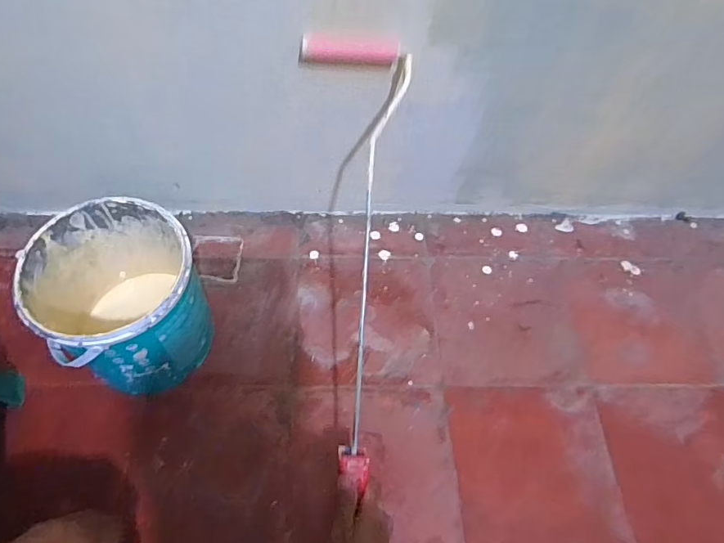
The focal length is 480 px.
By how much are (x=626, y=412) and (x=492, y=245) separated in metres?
0.298

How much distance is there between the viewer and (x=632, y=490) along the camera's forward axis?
62.8 cm

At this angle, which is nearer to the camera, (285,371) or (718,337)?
(285,371)

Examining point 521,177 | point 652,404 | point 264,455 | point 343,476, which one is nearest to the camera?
point 343,476

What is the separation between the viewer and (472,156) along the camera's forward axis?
0.713 m

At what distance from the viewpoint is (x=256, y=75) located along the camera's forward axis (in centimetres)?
58.4

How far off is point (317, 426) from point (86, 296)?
363 millimetres

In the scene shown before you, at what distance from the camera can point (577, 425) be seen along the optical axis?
66.3cm

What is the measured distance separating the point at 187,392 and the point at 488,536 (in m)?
0.420

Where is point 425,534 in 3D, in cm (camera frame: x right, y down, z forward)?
(7.4, 31.1, 57.9)

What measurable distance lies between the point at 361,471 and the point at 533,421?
0.874 ft

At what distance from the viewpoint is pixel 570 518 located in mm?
617

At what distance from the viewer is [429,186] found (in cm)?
76.4

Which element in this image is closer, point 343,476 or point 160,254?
point 343,476

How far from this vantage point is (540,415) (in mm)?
656

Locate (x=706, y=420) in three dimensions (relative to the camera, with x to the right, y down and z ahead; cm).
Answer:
(45.0, 19.6, 67.6)

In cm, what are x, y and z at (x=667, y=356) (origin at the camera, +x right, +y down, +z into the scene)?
(43.2, 12.0, 72.6)

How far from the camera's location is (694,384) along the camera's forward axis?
0.696 meters

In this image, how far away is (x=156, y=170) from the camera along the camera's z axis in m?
0.700

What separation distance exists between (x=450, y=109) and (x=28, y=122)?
57.3 centimetres

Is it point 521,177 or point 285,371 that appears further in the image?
point 521,177

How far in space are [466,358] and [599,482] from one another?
0.214 m

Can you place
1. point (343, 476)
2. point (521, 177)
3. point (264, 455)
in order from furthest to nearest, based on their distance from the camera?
point (521, 177)
point (264, 455)
point (343, 476)
